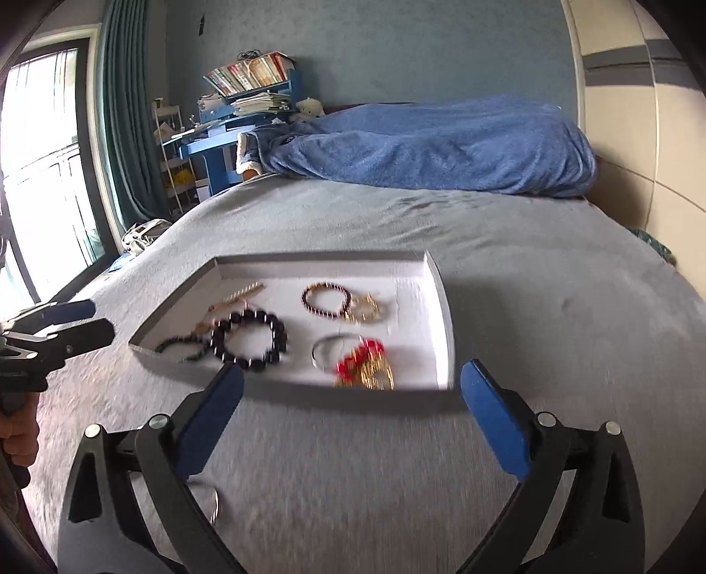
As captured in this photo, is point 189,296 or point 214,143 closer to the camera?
point 189,296

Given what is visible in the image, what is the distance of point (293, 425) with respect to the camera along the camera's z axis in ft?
0.577

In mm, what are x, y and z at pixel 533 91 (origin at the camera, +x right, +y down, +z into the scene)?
(1173, -1268, 1080)

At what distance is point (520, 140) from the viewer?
2.221ft

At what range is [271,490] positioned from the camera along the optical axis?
0.433ft

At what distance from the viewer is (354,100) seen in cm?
142.2

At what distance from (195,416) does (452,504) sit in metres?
0.148

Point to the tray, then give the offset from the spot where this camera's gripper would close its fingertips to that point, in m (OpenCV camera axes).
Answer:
(437,309), offset (0.078, -0.019, 0.107)

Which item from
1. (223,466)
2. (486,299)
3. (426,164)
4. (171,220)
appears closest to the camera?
(223,466)

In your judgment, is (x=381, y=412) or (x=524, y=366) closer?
(x=381, y=412)

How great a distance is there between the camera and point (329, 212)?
0.589 metres

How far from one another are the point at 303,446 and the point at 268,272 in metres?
0.242

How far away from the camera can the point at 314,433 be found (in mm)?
170

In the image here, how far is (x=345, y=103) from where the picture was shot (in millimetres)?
1443

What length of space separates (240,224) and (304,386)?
515mm

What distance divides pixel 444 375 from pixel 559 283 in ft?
0.864

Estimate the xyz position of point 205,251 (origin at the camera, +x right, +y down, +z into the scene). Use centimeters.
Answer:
(-28.0, -7.5, 47.3)

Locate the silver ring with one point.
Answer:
[216,509]

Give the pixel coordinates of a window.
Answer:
(40, 177)

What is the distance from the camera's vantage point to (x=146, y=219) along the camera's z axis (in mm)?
1511
